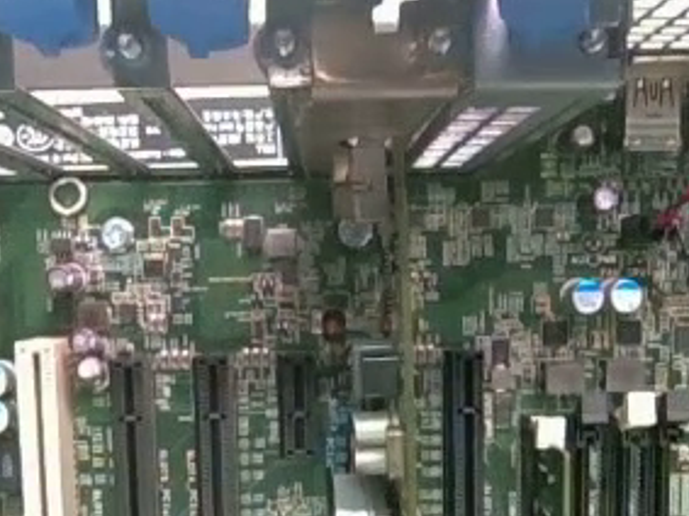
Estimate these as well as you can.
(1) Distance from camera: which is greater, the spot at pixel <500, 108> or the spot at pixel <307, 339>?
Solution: The spot at pixel <307, 339> is further.
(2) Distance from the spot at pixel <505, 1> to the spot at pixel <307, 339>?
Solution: 131 mm or so.
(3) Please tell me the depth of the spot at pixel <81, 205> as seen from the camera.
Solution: The camera is 236 mm from the spot at pixel <81, 205>.
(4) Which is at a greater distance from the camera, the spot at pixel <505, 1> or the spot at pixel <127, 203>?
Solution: Looks like the spot at pixel <127, 203>.
